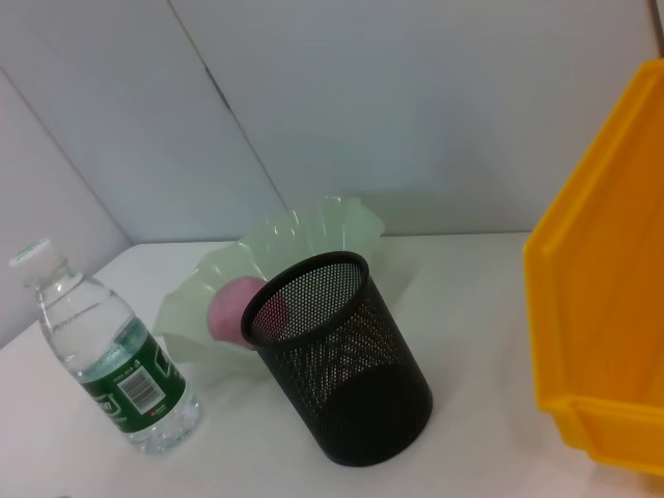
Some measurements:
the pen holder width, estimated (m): 0.075
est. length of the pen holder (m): 0.128
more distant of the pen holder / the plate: plate
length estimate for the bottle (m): 0.179
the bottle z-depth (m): 0.438
